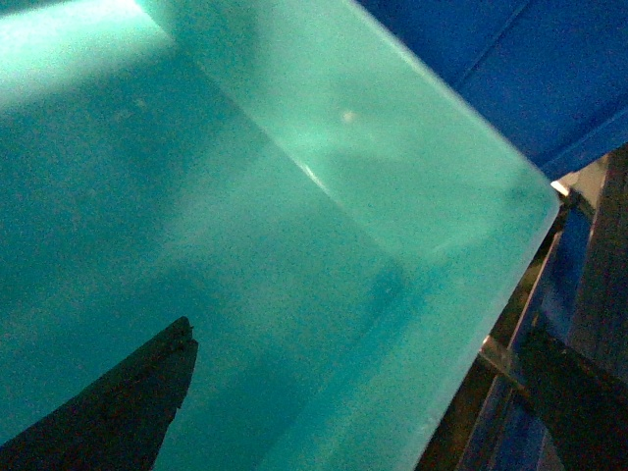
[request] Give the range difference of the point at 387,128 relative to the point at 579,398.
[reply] Approx. 12.1 cm
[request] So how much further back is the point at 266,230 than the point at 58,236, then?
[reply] Approx. 3.5 cm
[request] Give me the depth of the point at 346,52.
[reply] Approx. 18.7 cm
